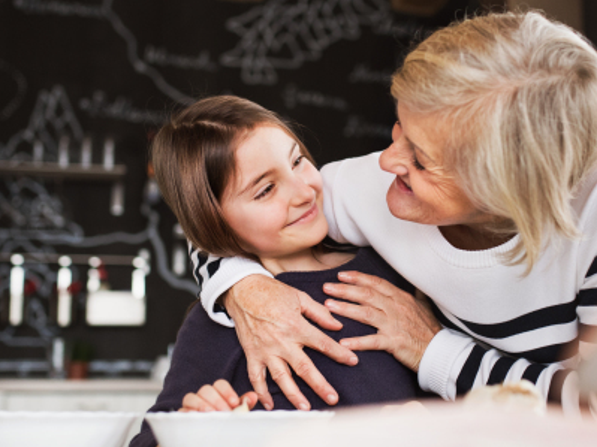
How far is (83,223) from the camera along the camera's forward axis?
3660 mm

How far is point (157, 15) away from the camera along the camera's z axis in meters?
3.92

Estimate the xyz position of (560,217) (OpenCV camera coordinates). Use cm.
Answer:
(29, -1, 85)

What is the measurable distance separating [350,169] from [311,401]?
15.7 inches

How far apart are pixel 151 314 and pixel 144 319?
7cm

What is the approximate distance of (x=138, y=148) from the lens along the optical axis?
12.3 ft

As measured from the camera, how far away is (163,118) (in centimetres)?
379

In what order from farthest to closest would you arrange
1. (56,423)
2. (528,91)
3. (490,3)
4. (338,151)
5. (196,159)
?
1. (338,151)
2. (490,3)
3. (196,159)
4. (528,91)
5. (56,423)

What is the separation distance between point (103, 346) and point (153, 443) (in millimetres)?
2783

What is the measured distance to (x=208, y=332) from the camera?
1220 millimetres

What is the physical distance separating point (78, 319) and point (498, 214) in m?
3.01

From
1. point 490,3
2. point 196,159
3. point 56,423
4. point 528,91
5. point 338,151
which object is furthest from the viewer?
point 338,151

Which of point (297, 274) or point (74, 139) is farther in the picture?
point (74, 139)

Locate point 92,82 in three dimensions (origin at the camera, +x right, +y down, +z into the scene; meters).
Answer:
(-1.02, -0.70, 3.78)

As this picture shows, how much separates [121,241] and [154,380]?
0.75 m

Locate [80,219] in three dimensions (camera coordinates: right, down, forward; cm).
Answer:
(-104, -2, 366)

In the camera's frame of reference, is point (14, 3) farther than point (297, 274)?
Yes

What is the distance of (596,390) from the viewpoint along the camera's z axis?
0.32 m

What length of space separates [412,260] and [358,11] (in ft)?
10.7

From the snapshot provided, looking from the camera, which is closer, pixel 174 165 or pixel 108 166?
pixel 174 165

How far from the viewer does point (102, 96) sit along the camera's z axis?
3.78 metres

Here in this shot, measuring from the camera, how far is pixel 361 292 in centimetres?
117

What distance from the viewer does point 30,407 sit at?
3.07 metres
